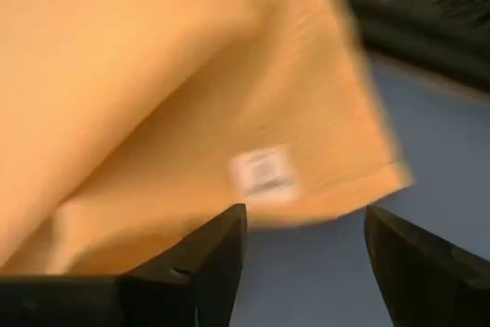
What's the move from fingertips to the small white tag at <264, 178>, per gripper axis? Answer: Seen from the gripper's frame, the fingertips reach the small white tag at <264, 178> by moving 0.018 meters to the left, 0.002 meters up and 0.030 meters forward.
